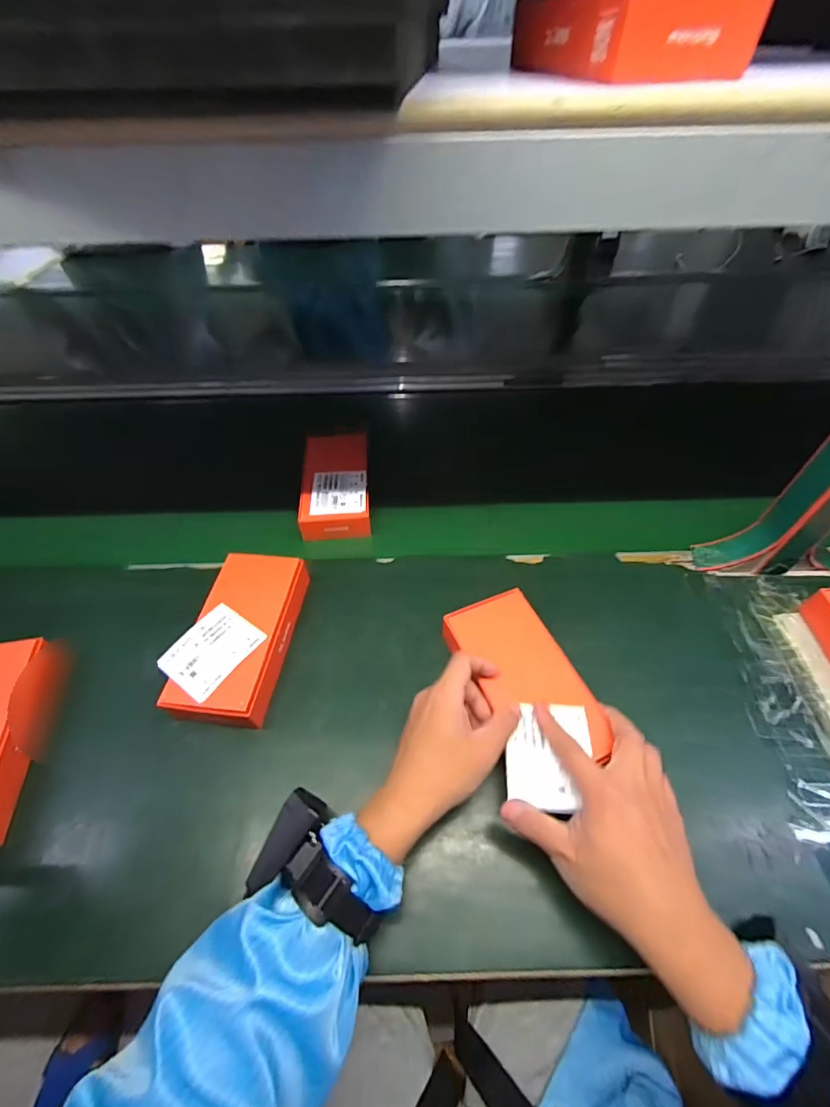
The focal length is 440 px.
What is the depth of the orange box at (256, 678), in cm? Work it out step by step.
Edges: (264, 554), (207, 720)
Physical size ≈ 18.8 cm
Size in pixels = sqrt((264 - 207)^2 + (720 - 554)^2) = 176 px
Depth = focal length * physical size / size in pixels = 440 * 18.8 / 176 = 47.0 cm
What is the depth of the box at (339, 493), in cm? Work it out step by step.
Edges: (334, 434), (334, 539)
Physical size ≈ 15.1 cm
Size in pixels = 539 - 434 = 105 px
Depth = focal length * physical size / size in pixels = 440 * 15.1 / 105 = 63.3 cm
